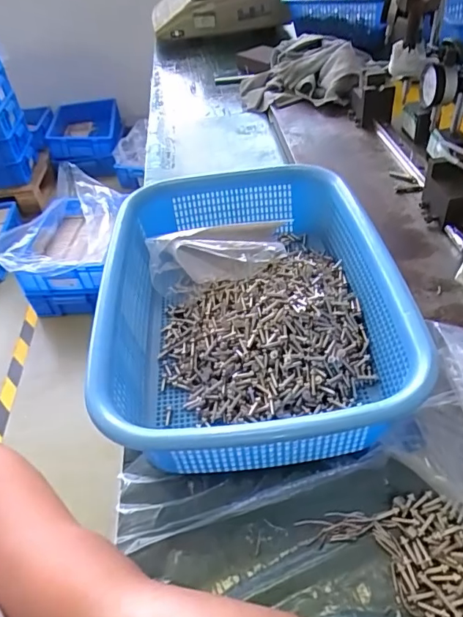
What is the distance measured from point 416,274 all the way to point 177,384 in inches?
8.76

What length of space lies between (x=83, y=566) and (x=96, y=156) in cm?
228.9

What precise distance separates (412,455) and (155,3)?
1442mm

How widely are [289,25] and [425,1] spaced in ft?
2.261

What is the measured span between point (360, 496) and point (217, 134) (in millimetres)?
578

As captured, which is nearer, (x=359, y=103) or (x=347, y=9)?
(x=359, y=103)

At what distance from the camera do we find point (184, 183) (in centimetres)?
45.4

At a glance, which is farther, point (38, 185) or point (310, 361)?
point (38, 185)

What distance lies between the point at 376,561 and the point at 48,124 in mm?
2813

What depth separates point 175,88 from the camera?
874 mm

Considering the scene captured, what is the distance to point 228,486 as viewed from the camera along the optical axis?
0.303 metres

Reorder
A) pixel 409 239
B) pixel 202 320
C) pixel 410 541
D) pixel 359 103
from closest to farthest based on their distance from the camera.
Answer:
pixel 410 541
pixel 202 320
pixel 409 239
pixel 359 103

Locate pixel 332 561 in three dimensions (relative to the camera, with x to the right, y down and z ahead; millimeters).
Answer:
(56, 139, 268)

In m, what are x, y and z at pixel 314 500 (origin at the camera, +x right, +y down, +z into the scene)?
(0.049, 0.113, 0.287)

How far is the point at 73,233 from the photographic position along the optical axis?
1.763 m

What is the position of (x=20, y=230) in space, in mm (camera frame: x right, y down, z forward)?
(-666, -247, 1494)

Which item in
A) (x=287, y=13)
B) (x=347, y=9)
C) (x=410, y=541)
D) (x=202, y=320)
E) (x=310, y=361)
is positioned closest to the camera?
(x=410, y=541)

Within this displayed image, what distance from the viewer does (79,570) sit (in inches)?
9.47

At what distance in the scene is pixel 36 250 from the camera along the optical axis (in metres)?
1.597

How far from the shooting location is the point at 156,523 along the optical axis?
0.949 ft

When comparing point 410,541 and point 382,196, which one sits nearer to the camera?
point 410,541

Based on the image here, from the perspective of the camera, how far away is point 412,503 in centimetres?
28.3

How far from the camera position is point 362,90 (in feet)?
1.967
